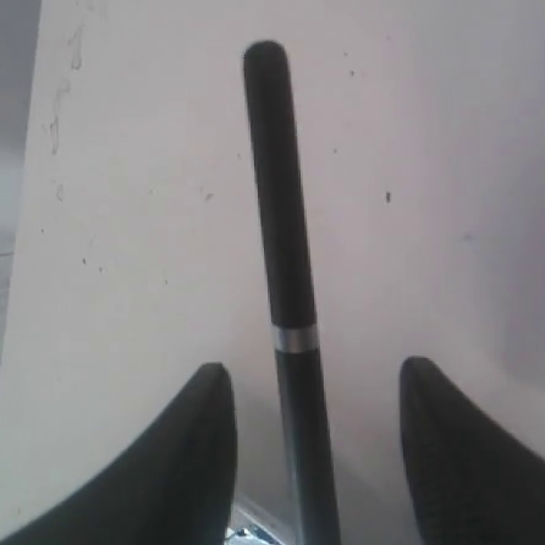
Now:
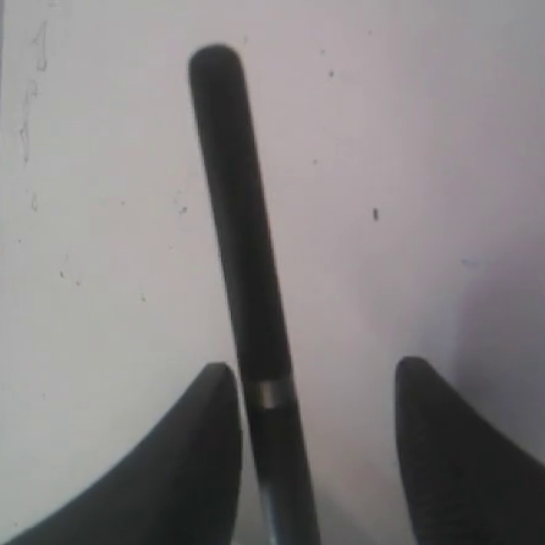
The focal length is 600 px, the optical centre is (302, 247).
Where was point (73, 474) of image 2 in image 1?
[84, 458]
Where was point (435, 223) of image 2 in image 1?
[442, 203]
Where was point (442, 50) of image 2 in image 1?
[453, 51]
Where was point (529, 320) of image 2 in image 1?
[523, 287]
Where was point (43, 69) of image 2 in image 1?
[77, 67]
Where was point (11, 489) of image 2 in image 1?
[17, 477]
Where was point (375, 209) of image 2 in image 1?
[388, 192]
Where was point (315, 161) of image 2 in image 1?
[335, 150]
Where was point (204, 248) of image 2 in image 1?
[227, 232]
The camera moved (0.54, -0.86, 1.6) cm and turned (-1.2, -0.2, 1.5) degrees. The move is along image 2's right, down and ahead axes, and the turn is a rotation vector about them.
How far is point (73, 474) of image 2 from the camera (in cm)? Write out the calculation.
In image 1: (84, 458)
Lens distortion: small
Corrected for the turn = (84, 458) rotated by (1.2, 0.2, -1.5) degrees = (93, 449)
Parallax in y = 449 - 474 = -25 px
Pixels from centre = 449 - 247 = 202 px
Depth = (focal length * move down - pixels from centre * move ahead) / parallax = (600 * (-0.86) - 202 * 1.6) / (-25) = (-516 - 323.2) / (-25) = -839.2 / (-25) = 33.6 cm
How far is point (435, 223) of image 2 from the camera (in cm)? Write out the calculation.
In image 1: (442, 203)
Lens distortion: small
Corrected for the turn = (442, 203) rotated by (1.2, 0.2, -1.5) degrees = (443, 187)
Parallax in y = 187 - 223 = -36 px
Pixels from centre = 187 - 247 = -60 px
Depth = (focal length * move down - pixels from centre * move ahead) / parallax = (600 * (-0.86) - (-60) * 1.6) / (-36) = (-516 - (-96)) / (-36) = -420 / (-36) = 11.7 cm
